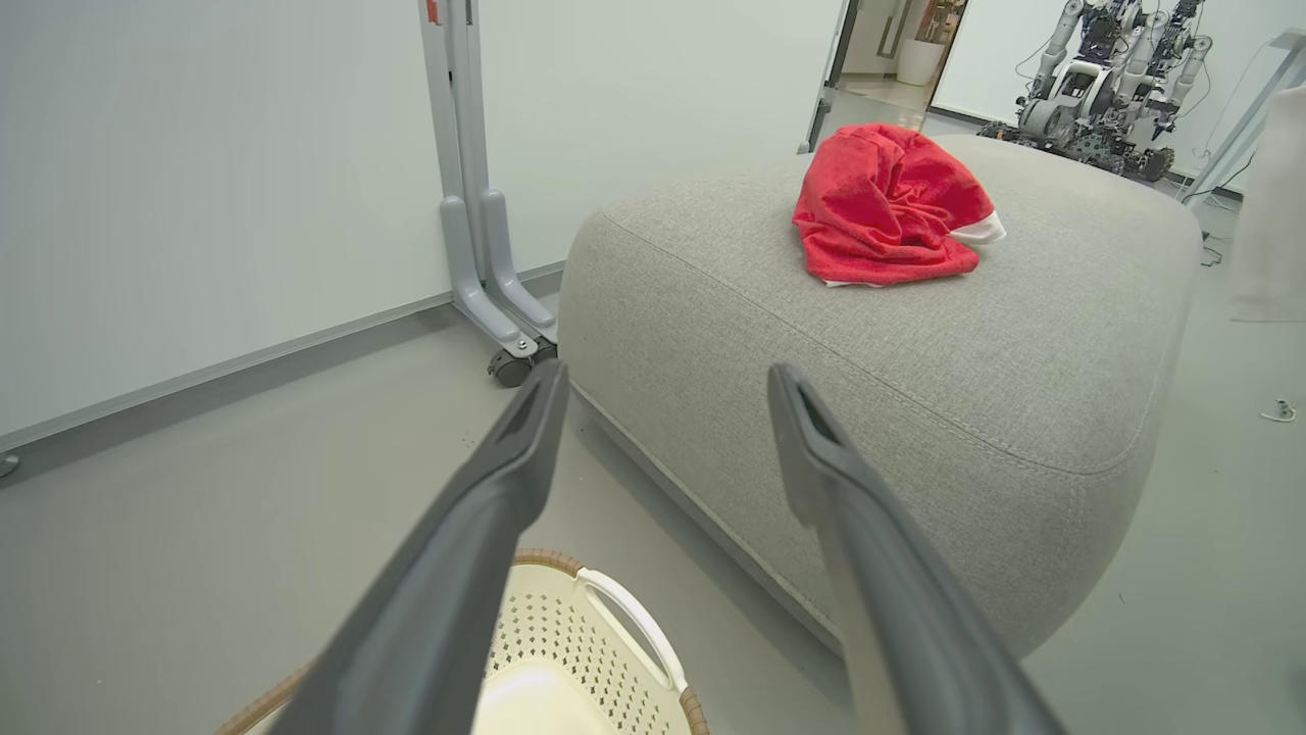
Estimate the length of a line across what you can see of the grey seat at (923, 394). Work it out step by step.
Physical span ≈ 52.3 cm
Edges: (561, 309), (1153, 449)
Span in pixels = sqrt((1153 - 561)^2 + (449 - 309)^2) = 608 px
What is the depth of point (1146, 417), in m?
0.333
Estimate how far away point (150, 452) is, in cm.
59.3
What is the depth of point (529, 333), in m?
0.790
